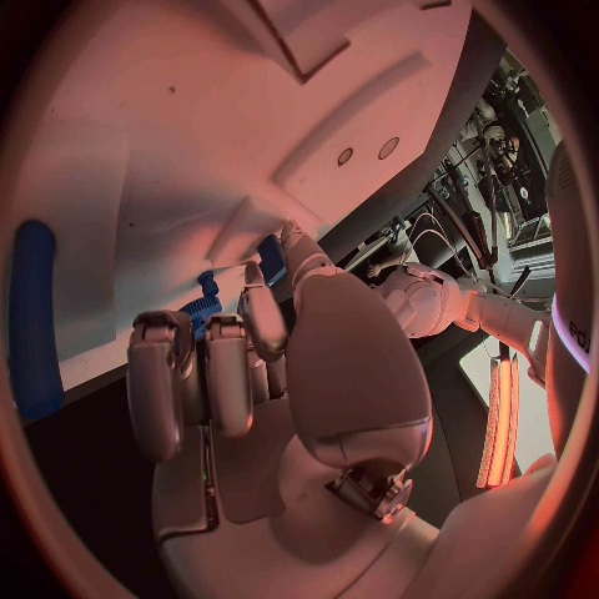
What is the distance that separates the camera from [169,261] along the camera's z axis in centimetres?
8.6

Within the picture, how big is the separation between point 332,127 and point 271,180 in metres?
0.041

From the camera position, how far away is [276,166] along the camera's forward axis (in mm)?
81

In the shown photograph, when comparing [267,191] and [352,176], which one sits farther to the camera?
[352,176]

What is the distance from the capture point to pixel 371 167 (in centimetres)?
12.1

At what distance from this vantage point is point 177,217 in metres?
0.067

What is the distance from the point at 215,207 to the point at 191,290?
7.9 cm

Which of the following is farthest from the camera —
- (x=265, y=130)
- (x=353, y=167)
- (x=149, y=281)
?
(x=353, y=167)

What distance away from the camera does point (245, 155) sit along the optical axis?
65 mm

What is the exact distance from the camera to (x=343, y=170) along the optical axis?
10.4 cm

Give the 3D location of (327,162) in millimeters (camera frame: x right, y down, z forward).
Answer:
(20, -66, 88)

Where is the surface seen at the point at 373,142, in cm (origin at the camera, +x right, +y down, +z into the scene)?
(5.4, -8.7, 8.9)

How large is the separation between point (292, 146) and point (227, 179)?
36mm

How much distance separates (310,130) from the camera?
0.230 ft

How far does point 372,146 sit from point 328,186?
0.041 meters

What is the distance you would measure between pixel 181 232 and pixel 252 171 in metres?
0.046

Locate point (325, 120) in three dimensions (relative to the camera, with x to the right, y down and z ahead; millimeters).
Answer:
(16, -74, 67)

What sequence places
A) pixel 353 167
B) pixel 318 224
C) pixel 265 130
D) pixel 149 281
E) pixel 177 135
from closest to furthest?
pixel 177 135 → pixel 265 130 → pixel 149 281 → pixel 353 167 → pixel 318 224

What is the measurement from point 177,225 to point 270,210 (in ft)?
0.188

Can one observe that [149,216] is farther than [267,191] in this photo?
No

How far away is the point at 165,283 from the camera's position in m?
0.099

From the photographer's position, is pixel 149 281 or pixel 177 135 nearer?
pixel 177 135

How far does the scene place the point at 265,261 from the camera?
0.127 m
